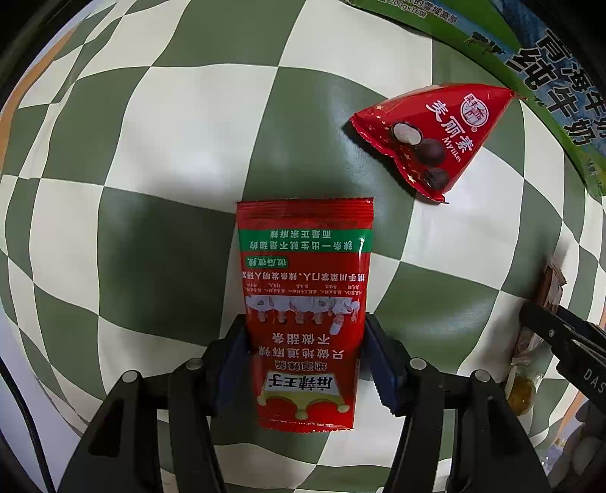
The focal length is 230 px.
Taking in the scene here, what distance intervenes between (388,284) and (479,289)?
63mm

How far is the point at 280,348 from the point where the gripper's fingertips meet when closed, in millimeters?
33

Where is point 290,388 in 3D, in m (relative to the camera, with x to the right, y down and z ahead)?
(-0.006, 0.065, 0.101)

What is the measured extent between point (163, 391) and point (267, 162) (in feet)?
0.35

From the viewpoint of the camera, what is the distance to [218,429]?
0.390 ft

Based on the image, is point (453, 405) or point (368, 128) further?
point (368, 128)

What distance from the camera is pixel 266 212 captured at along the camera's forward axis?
9.3 centimetres

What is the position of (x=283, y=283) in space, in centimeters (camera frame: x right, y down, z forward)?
(-0.9, 1.1, 9.7)

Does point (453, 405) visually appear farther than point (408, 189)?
No

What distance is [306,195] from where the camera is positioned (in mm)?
105

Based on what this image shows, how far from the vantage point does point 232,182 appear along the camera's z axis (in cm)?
10.3

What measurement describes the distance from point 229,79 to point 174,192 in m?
0.07

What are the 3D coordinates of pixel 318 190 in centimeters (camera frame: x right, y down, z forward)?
(0.7, -3.0, 10.5)

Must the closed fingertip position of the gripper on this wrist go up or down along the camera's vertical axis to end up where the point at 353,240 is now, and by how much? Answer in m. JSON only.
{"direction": "up", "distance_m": 0.041}

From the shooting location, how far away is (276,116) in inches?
3.84

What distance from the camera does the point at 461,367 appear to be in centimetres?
12.0

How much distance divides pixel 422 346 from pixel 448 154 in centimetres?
10.5

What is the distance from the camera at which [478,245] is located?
10.7 cm

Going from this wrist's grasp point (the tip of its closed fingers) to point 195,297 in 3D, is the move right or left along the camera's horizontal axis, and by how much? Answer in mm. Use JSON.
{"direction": "left", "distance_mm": 57}

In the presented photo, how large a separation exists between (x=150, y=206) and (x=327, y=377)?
125mm

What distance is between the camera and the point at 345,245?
9.1 cm

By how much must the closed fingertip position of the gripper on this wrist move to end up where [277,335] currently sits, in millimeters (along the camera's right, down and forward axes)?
(-11, 1, -31)

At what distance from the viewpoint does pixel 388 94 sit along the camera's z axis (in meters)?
0.10

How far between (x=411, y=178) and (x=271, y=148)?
2.68 inches
